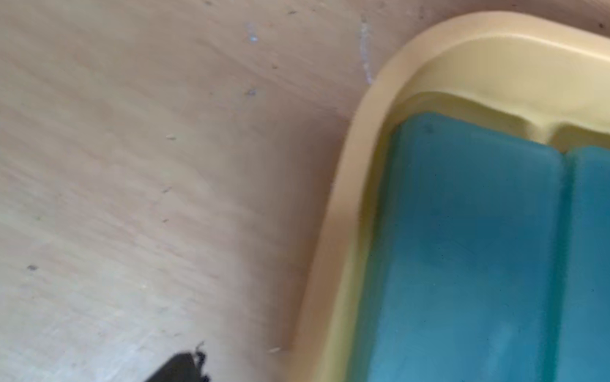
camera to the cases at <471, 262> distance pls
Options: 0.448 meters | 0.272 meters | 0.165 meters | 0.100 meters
0.165 meters
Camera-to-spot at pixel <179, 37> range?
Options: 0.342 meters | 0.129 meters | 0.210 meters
0.210 meters
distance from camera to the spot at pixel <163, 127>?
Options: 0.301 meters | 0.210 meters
0.210 meters
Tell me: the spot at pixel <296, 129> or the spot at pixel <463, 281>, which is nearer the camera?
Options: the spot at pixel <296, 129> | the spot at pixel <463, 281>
the spot at pixel <463, 281>
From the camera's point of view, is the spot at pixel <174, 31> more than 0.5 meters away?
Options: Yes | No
No
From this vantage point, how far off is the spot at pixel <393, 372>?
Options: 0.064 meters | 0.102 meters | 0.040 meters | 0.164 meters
0.164 meters
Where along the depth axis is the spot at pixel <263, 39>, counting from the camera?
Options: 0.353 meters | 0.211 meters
0.211 meters
